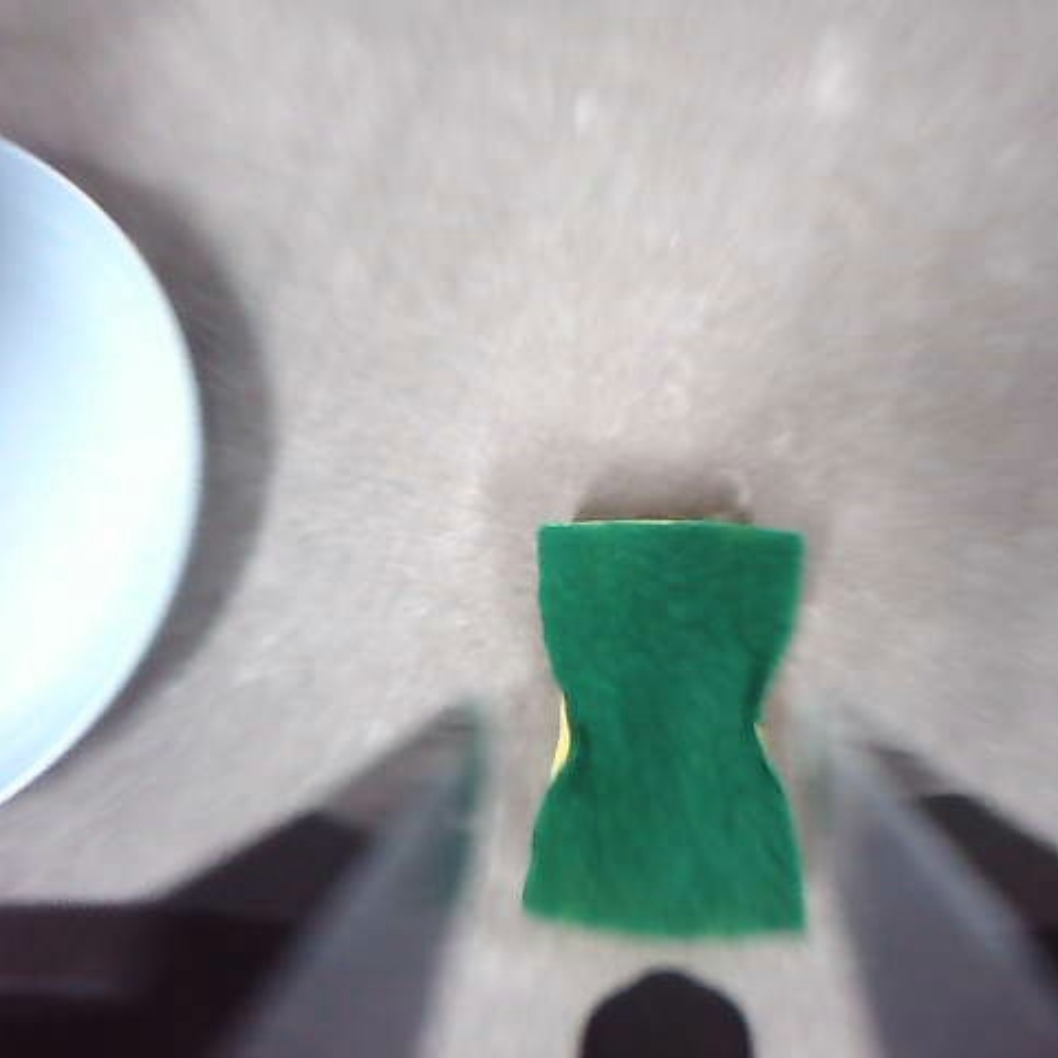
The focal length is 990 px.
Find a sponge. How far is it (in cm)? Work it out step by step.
Location: (664, 827)
Edges: (663, 523), (663, 933)
Span in pixels = 933 - 523 = 410 px
True span ~ 9.5 cm
Distance from the camera = focal length * true span / span in pixels = 990 * 9.5 / 410 = 22.9 cm
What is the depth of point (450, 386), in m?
0.281
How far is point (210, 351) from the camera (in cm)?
28.0
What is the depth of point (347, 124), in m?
0.292
